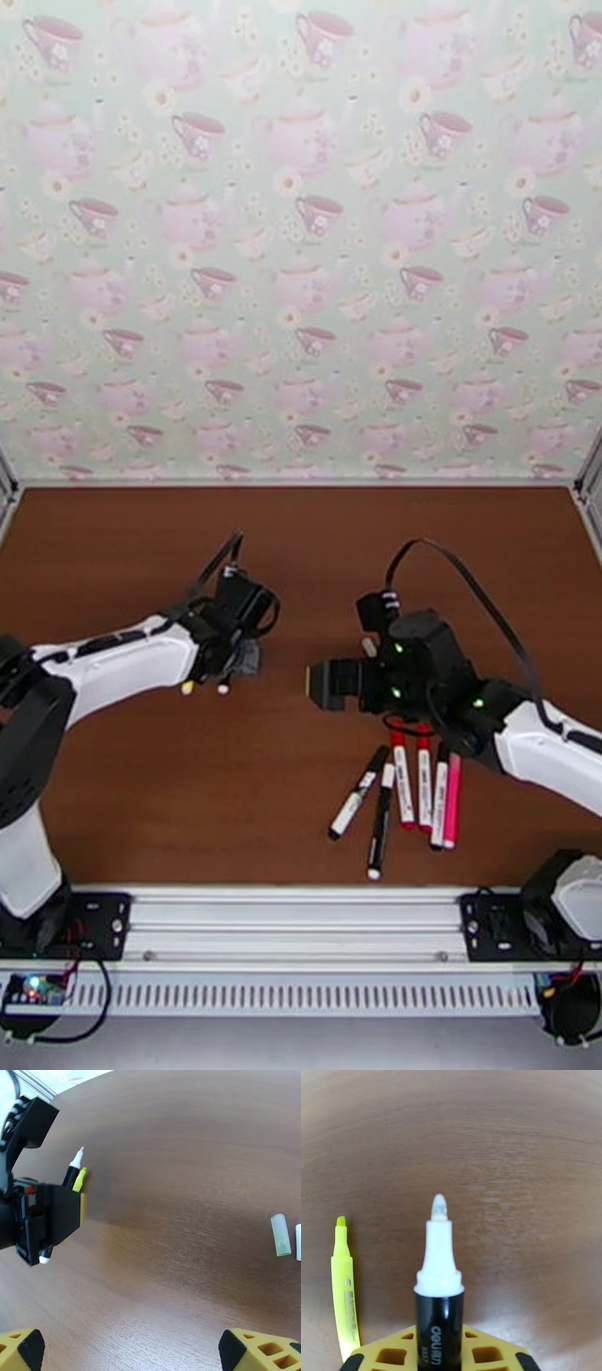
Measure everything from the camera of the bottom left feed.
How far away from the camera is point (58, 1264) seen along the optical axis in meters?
0.28

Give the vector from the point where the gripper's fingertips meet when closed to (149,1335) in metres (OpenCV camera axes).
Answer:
(0.004, 0.061, 0.103)

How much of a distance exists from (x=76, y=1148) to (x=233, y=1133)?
0.28 metres

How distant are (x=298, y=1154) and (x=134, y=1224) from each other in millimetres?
215

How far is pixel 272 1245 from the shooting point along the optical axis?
16.8 centimetres

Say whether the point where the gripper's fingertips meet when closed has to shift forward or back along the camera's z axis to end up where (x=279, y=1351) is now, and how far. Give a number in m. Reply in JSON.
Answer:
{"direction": "back", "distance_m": 0.025}

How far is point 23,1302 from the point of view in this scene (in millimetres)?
293

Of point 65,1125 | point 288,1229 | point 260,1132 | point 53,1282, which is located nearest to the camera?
point 288,1229

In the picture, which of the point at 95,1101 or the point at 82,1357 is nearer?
the point at 82,1357

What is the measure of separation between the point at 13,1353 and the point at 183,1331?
0.16m

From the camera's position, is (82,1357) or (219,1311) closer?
(219,1311)

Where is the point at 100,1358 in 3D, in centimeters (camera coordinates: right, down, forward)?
(-5.8, 16.3, 20.1)

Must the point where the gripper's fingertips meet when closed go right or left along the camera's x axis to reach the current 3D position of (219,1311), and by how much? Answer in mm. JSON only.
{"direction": "right", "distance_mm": 68}

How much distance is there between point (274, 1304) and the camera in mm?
150

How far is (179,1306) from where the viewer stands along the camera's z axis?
0.618ft

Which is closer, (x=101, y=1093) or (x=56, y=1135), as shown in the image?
(x=101, y=1093)

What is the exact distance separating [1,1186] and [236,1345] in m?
0.20

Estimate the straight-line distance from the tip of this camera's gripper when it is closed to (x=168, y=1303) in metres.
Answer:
0.11

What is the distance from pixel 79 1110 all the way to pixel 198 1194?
37.8 cm

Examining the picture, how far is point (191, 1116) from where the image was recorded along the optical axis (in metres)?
0.26

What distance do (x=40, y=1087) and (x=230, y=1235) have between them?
0.75m

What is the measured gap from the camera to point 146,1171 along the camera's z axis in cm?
26.2

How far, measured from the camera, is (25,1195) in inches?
5.44

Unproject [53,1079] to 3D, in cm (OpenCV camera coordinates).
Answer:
(-31.4, -48.8, 51.7)

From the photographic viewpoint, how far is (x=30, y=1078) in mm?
482

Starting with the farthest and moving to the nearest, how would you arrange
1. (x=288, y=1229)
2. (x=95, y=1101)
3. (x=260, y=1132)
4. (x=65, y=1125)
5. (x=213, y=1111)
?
(x=65, y=1125), (x=95, y=1101), (x=213, y=1111), (x=260, y=1132), (x=288, y=1229)

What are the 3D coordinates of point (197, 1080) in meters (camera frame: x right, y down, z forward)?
(0.084, -0.239, 0.284)
